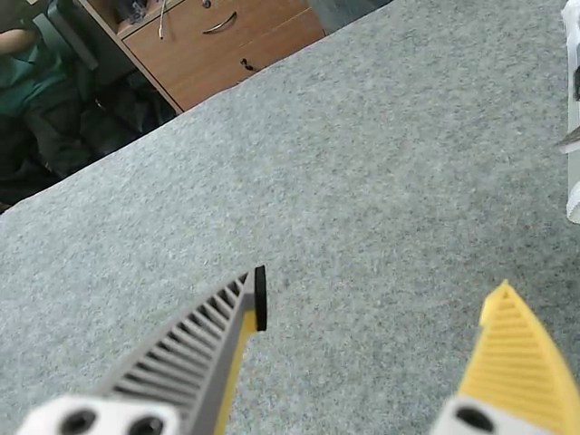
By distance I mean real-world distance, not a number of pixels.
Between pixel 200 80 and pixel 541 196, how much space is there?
1.130 meters

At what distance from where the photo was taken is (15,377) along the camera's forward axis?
1.426 ft

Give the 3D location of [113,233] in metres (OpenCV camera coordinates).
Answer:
(-0.196, 0.024, 0.485)

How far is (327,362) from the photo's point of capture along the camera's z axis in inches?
12.01

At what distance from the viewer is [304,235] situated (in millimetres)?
371

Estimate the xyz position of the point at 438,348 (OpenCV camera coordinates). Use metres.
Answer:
(0.106, 0.092, 0.279)

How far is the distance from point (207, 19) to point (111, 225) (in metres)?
0.845

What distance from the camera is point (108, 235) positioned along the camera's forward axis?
0.488m

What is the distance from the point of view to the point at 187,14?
1124 millimetres

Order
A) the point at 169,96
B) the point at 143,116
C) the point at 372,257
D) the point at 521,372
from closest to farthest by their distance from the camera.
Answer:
the point at 521,372 < the point at 372,257 < the point at 169,96 < the point at 143,116

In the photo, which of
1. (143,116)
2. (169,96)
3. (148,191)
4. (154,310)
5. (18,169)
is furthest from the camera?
(143,116)

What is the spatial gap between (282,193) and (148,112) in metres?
1.687

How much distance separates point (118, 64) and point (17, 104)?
1.793 feet

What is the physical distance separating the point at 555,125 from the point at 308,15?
973 mm

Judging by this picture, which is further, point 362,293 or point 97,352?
point 97,352

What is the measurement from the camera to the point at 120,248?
46.7cm

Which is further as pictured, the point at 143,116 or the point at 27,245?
the point at 143,116

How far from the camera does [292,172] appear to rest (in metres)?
0.415

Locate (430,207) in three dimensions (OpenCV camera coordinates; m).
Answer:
(0.121, -0.005, 0.333)

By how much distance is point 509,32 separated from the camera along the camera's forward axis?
1.274 feet

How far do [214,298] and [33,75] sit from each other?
1498 millimetres

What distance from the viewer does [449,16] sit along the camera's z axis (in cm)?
43.3

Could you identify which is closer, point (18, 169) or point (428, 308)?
point (428, 308)
